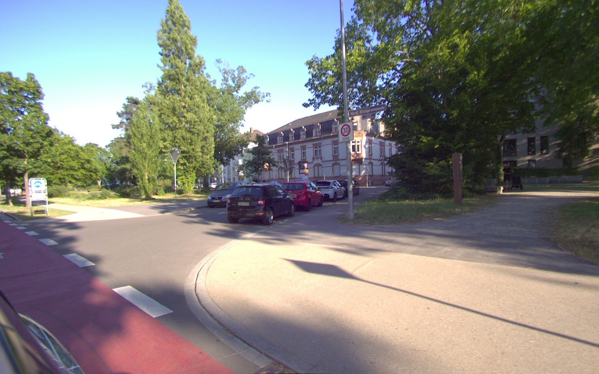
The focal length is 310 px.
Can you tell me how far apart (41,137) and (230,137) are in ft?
90.4

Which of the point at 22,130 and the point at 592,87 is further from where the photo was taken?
the point at 22,130

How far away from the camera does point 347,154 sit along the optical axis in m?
54.5

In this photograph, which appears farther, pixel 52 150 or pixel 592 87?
pixel 52 150

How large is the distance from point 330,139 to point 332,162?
13.7ft

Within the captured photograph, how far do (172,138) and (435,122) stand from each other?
25.5 metres

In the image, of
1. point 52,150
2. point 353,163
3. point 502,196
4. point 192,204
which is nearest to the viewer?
point 502,196

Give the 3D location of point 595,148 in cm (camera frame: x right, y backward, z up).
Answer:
(3578, -3711, 434)

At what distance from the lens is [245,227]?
10557mm

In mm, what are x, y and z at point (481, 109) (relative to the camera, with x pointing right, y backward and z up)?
(8764, -14588, 3490)

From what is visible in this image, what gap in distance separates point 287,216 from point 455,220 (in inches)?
270

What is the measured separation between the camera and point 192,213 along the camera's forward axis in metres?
15.1

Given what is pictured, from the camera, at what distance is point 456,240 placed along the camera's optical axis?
20.3 feet

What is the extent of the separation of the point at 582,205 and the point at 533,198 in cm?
336

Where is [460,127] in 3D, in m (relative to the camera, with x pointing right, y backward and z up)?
(8.10, -15.27, 2.80)

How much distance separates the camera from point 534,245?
213 inches

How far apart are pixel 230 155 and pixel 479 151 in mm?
42503

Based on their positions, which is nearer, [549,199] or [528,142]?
[549,199]

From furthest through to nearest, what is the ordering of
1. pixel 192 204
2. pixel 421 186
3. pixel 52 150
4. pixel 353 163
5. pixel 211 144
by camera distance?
pixel 353 163 > pixel 211 144 > pixel 52 150 > pixel 192 204 > pixel 421 186

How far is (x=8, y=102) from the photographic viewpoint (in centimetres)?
2186

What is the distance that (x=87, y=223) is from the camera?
41.0 ft

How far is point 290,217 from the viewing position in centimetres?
1220

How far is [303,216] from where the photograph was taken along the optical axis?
12308 millimetres
